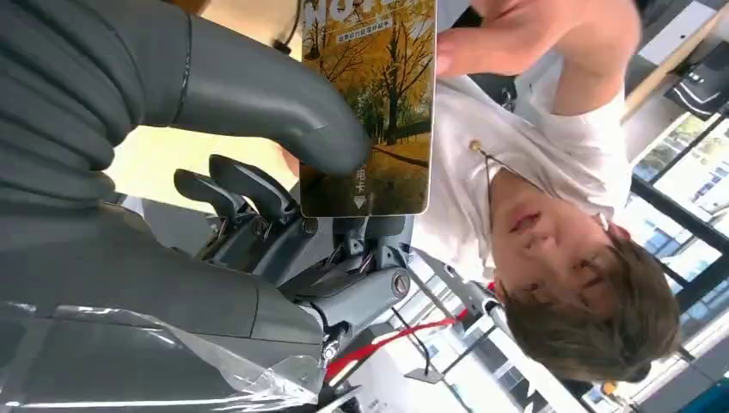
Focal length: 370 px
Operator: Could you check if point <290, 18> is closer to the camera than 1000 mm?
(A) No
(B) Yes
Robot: (B)
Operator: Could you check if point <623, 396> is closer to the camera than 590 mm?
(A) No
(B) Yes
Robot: (A)
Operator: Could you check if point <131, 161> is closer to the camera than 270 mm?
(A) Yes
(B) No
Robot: (B)
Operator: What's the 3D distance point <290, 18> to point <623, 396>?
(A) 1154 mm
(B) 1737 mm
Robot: (B)
